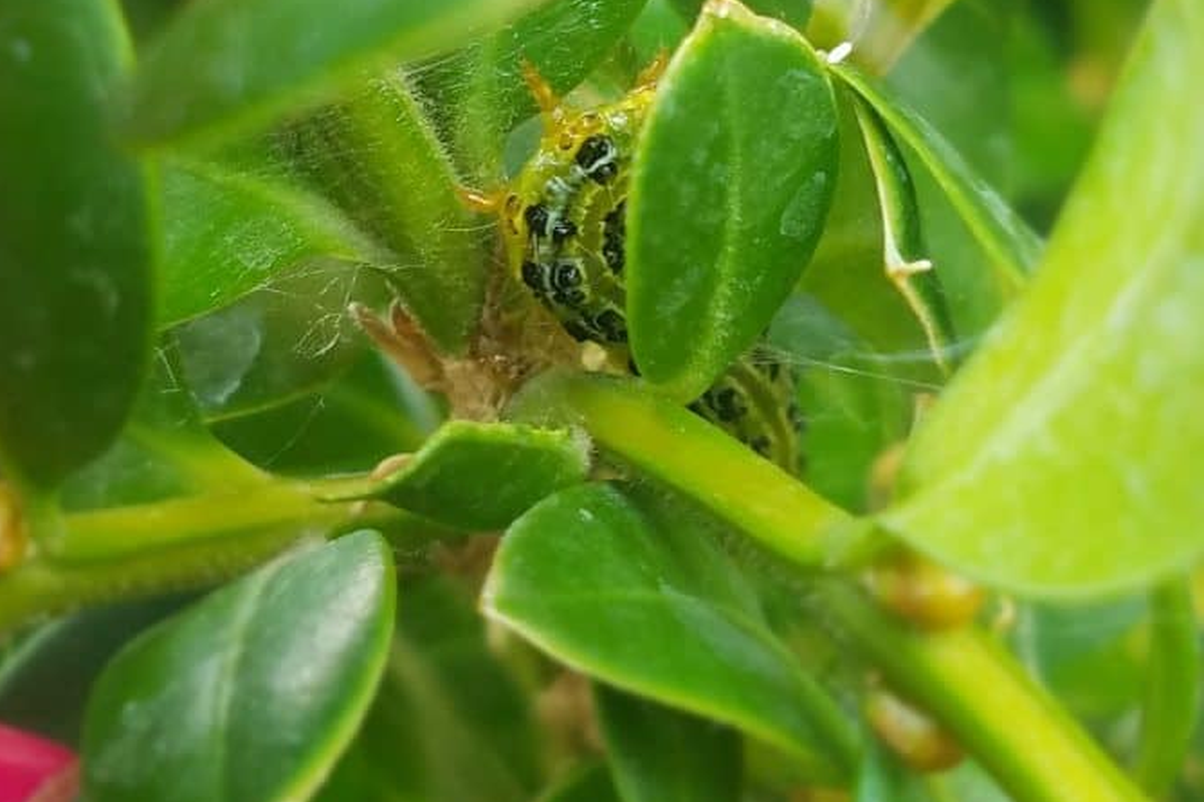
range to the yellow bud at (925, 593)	8.5 cm
